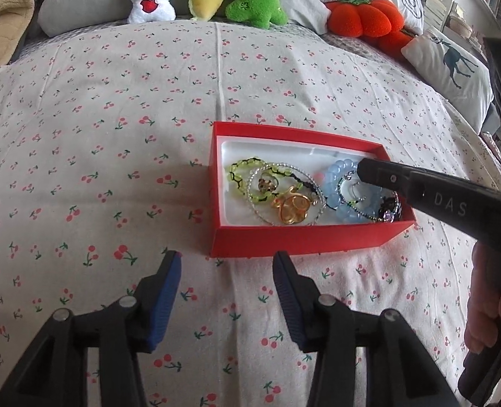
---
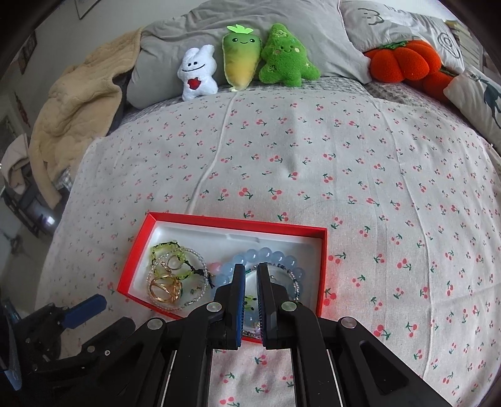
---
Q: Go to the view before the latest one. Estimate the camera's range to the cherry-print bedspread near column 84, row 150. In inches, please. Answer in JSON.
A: {"result_in": 7.7}
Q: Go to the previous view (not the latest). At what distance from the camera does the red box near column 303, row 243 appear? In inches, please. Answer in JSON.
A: {"result_in": 6.6}
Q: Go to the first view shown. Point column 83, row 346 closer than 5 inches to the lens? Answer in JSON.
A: {"result": true}
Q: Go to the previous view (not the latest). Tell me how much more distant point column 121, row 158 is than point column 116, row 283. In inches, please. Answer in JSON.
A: {"result_in": 2.3}
